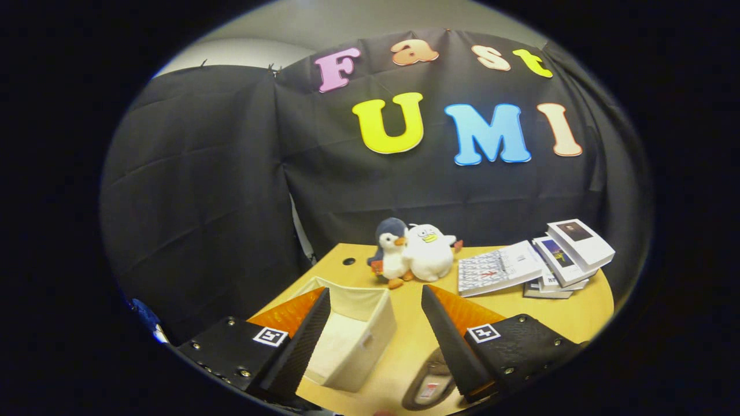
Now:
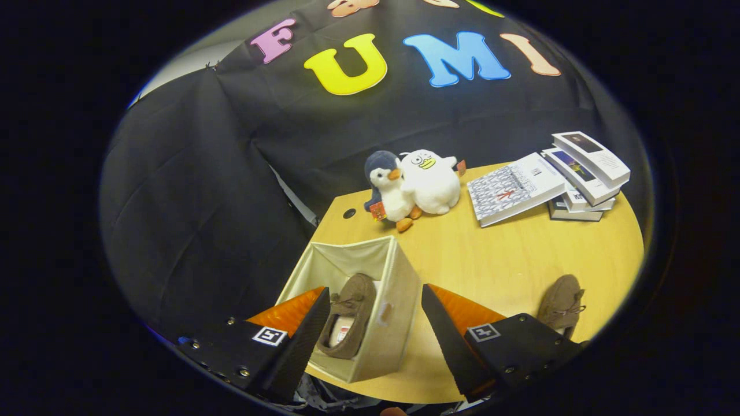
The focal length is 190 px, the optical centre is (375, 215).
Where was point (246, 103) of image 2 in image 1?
[291, 128]
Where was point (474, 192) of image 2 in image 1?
[462, 269]
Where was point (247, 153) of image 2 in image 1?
[274, 175]
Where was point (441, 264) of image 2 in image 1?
[416, 323]
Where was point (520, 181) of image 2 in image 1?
[504, 264]
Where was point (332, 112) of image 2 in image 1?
[362, 165]
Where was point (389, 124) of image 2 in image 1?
[408, 191]
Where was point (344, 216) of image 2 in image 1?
[344, 262]
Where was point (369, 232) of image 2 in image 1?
[363, 282]
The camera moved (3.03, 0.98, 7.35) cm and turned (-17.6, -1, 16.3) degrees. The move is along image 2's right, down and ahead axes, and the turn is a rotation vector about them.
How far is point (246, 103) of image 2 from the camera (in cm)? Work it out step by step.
Same point in image 1: (291, 128)
Lens distortion: too large to triangulate
Depth ≈ 60.8 cm
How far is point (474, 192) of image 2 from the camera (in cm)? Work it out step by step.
Same point in image 1: (462, 269)
Lens distortion: too large to triangulate
Depth ≈ 46.0 cm
